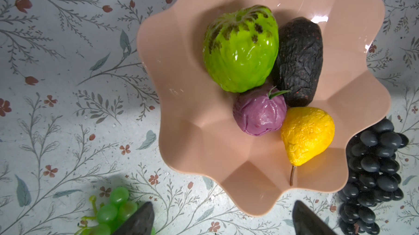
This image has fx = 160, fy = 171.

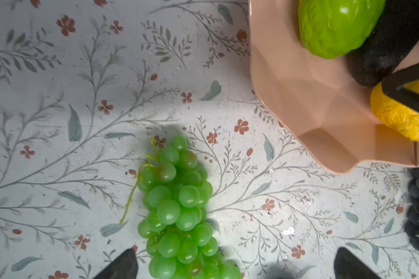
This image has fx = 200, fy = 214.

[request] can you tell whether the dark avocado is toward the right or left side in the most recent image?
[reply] Right.
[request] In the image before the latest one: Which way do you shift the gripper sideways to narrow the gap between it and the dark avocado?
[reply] Right.
